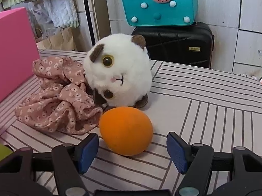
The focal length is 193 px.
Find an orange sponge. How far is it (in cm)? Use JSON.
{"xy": [126, 130], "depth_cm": 14.2}
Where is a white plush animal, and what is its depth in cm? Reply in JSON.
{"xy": [118, 71], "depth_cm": 16.8}
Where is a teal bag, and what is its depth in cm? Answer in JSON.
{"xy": [159, 0], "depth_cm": 69.7}
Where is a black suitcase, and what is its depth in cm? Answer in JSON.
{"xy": [180, 44], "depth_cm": 75.1}
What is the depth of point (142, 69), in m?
0.178
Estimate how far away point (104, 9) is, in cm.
117.9
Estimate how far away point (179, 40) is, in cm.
74.1
